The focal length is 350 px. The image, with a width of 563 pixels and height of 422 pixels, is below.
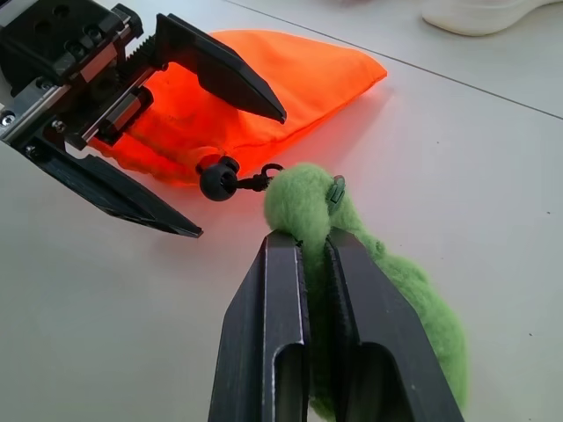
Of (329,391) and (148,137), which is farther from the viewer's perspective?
(148,137)

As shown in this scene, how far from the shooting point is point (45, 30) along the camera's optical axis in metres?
0.133

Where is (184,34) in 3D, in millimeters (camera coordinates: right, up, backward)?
(-42, 80, -157)

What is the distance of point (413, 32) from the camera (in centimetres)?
34.4

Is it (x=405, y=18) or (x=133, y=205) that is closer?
(x=133, y=205)

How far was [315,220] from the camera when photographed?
0.087 meters

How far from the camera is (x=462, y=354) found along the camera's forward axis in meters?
0.087

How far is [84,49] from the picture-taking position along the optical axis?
0.448 ft

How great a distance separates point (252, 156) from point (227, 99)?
37mm

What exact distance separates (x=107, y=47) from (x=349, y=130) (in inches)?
6.29

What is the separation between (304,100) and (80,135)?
5.37 inches

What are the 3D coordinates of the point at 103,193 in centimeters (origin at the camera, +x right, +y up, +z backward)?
(-7.0, 0.7, -13.9)

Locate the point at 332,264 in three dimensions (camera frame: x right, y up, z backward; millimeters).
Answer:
(12, -12, -76)

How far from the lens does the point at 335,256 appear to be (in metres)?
0.079

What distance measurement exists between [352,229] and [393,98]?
0.678 ft

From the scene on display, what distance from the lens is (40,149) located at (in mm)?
138

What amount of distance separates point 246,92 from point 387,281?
13.0 cm

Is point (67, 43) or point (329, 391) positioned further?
point (67, 43)

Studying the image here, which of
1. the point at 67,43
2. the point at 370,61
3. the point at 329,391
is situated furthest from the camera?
the point at 370,61

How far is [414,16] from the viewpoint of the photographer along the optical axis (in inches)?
14.53

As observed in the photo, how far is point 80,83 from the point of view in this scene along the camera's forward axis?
0.471 feet

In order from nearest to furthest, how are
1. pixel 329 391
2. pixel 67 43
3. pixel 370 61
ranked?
pixel 329 391
pixel 67 43
pixel 370 61

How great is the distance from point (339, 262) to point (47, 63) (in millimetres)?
133
